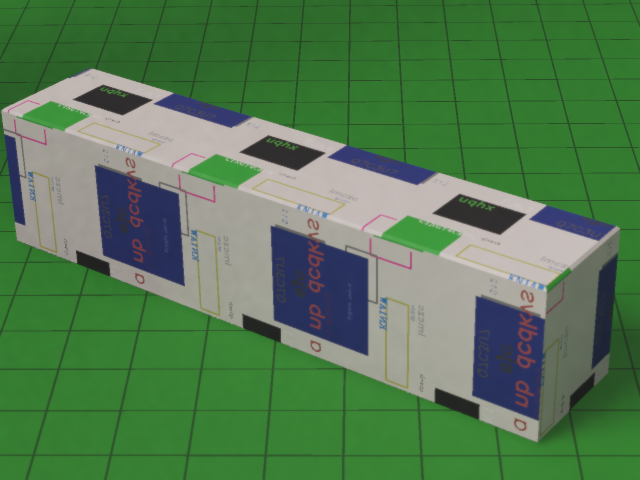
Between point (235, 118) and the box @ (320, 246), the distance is 2.6 inches.
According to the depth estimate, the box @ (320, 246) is 17.1 inches from the camera.
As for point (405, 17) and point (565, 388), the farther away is point (405, 17).
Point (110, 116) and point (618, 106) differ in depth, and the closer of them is point (110, 116).
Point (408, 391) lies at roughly 17.2 inches from the camera.
